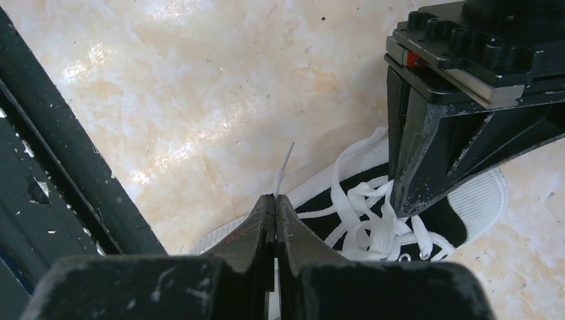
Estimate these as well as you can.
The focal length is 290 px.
<question>For alignment with the sneaker at (x=340, y=201), is a left correction of the hand required? Return JSON.</question>
<answer>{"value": false}</answer>
<question>How much farther forward along the tool axis is the sneaker at (x=340, y=201) than the fingertips, in centimetres? No need to be exact. Return JSON.</question>
<answer>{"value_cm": 1}</answer>
